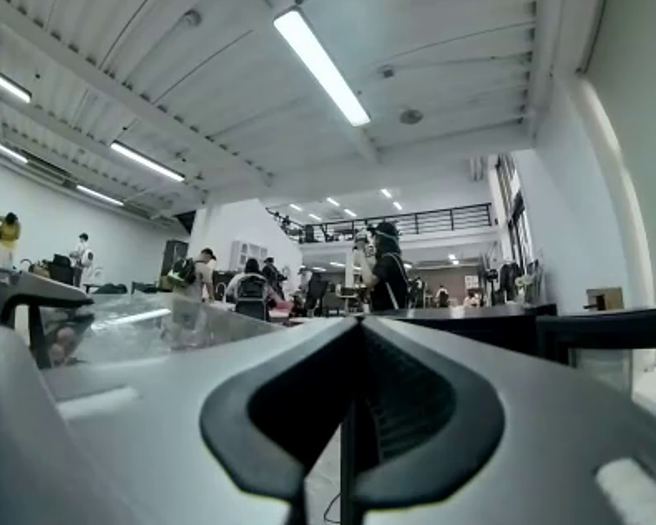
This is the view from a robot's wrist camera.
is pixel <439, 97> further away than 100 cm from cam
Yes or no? yes
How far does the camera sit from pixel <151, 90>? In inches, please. Roughly 78.9 in from the viewpoint.
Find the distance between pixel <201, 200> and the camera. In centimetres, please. Its depth is about 475.4 cm.
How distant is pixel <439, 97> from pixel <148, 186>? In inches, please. About 219.8 in.
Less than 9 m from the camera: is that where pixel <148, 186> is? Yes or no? yes
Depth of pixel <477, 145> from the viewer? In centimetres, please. About 231.4 cm.
